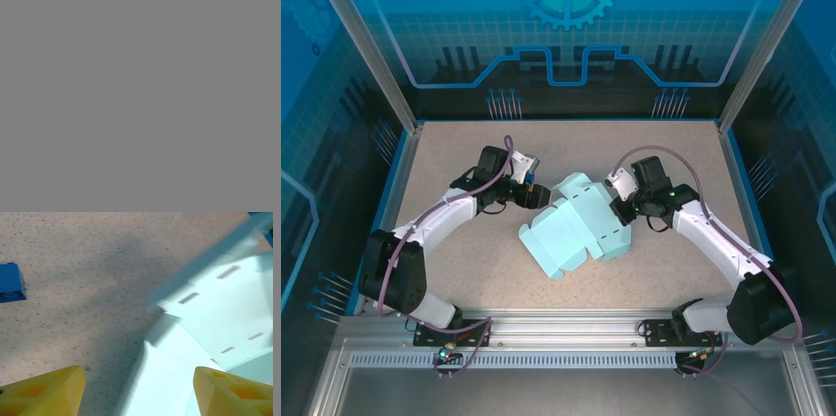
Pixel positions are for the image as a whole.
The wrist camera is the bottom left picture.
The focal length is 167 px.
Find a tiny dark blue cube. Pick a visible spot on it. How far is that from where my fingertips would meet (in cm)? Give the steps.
Where the fingertips would meet: pixel (138, 374), depth ≈ 9.3 cm
Tiny dark blue cube: pixel (11, 288), depth ≈ 20.1 cm
Ahead = object depth - fingertip depth = 20.1 - 9.3 = 10.8 cm
Right of the fingertips ≈ -15.5 cm
Down from the fingertips ≈ -6.5 cm
Straight-line distance = √(ahead² + right² + down²) = √(10.8² + (-15.5)² + (-6.5)²) = 20.0 cm
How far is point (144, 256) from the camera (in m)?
0.331
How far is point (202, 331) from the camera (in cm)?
22.4
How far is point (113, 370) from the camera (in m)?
0.243
